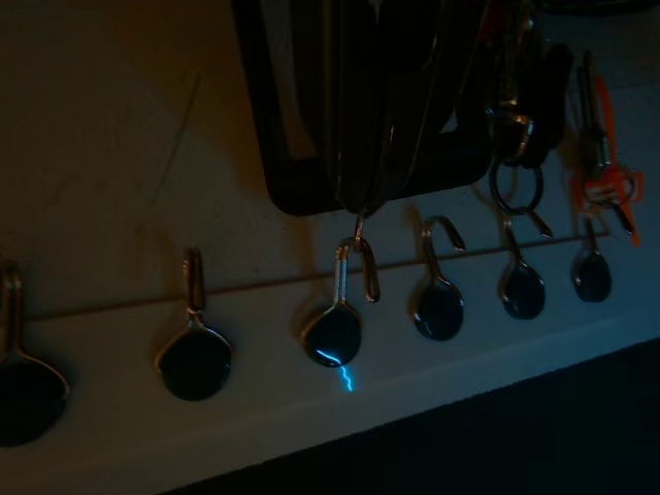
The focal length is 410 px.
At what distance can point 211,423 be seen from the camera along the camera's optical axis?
123mm

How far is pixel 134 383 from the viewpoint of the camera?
115mm

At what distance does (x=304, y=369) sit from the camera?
0.134 metres

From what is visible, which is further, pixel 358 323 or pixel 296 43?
pixel 358 323

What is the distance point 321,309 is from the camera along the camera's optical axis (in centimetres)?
13.7

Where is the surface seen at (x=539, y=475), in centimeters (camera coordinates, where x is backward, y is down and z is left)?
(-17.8, 9.9, -9.4)

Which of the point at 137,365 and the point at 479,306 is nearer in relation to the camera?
the point at 137,365

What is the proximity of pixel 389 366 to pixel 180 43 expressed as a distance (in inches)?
4.97

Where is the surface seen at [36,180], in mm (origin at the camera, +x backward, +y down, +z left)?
(-110, -20, 80)

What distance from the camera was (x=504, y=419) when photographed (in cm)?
16.9

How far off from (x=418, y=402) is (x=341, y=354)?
39 millimetres

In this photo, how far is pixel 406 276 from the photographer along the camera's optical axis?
0.490 feet

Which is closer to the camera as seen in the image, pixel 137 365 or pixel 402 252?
pixel 137 365

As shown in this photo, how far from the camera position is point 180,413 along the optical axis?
12.0 cm

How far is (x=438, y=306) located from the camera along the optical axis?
0.151 m

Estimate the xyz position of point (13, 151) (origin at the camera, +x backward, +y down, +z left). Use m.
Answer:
(-0.108, -0.028, 0.085)

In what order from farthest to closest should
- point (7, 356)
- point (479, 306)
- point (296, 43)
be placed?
point (479, 306) > point (7, 356) > point (296, 43)

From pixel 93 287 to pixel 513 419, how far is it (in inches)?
6.56

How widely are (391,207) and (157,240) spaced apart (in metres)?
0.080

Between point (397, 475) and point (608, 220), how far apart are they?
0.154 m

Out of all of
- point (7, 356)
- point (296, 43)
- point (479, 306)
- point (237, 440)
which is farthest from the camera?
point (479, 306)

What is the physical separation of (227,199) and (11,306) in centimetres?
6.4

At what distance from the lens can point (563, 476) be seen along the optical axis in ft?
0.604
